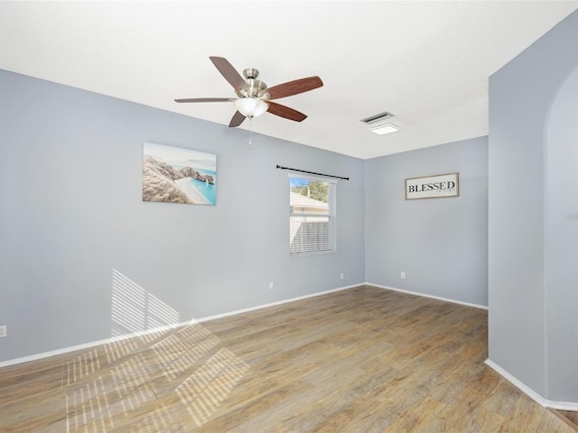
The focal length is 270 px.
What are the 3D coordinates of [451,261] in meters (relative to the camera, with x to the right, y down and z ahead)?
(2.74, 0.77, 4.76)

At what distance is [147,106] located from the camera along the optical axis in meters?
3.17

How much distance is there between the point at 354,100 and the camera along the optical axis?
3113mm

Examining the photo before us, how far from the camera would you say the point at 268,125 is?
3.89 metres

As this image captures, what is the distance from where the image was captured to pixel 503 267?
2.49 metres

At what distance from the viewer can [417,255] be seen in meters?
5.17

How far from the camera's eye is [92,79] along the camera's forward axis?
2.58 m

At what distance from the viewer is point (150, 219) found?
3.16 m

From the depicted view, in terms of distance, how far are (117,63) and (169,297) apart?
2538mm

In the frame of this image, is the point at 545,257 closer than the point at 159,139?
Yes

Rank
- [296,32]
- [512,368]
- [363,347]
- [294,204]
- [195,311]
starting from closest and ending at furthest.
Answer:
[296,32] < [512,368] < [363,347] < [195,311] < [294,204]

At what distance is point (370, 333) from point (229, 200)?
253 centimetres

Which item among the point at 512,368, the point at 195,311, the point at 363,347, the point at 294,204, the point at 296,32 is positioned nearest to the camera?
the point at 296,32

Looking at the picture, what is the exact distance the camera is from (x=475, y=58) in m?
2.37

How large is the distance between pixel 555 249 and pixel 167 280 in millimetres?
3669

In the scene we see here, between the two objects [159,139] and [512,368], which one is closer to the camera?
[512,368]

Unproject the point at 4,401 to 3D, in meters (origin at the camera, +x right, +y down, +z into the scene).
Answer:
(-2.09, 1.36, 1.89)

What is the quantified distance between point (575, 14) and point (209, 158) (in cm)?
348

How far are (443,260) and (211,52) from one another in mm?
4738

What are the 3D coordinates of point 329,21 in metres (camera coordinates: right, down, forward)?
(0.27, -1.35, 1.90)

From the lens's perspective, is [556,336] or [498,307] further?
[498,307]

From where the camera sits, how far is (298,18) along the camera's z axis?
1.86 m

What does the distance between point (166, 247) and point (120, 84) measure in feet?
6.02
